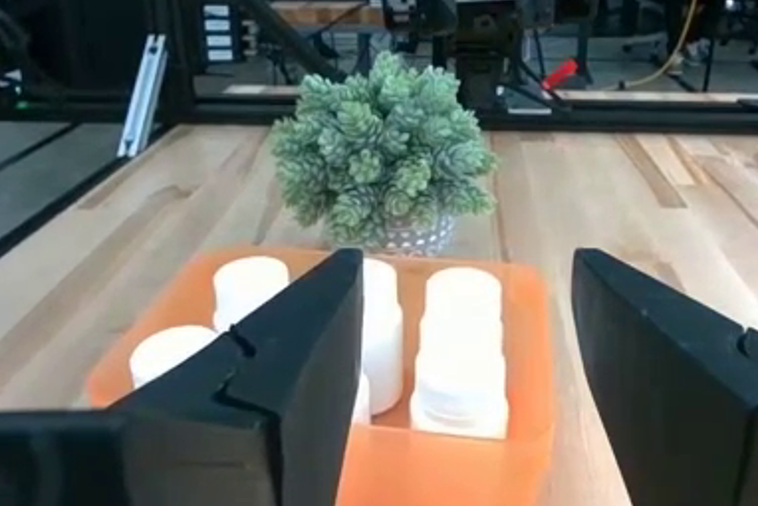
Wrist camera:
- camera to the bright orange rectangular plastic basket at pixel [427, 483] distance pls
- ~23.3 centimeters
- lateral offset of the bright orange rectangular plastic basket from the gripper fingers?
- left: 0.8 centimeters
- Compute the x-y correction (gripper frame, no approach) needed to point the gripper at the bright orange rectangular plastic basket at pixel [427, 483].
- left: 0.8 centimeters and down: 13.0 centimeters
